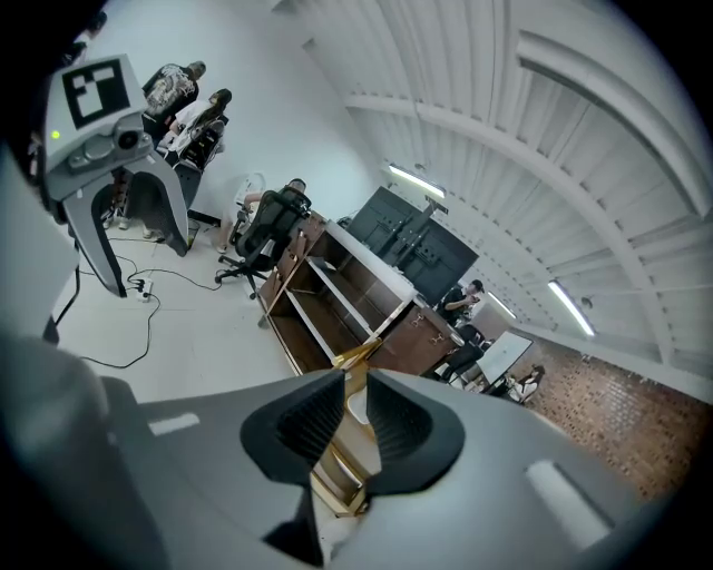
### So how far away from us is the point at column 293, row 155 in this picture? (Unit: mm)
It's 2155 millimeters away.

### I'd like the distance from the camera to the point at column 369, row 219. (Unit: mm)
It's roughly 1646 millimeters from the lens.

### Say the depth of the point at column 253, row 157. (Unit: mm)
Approximately 1811 millimeters.

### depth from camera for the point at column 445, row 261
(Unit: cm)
Around 136.8 centimeters.

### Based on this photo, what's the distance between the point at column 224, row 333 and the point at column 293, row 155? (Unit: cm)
That's roughly 264.0 centimeters.

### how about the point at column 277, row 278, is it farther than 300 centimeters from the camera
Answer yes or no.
No.

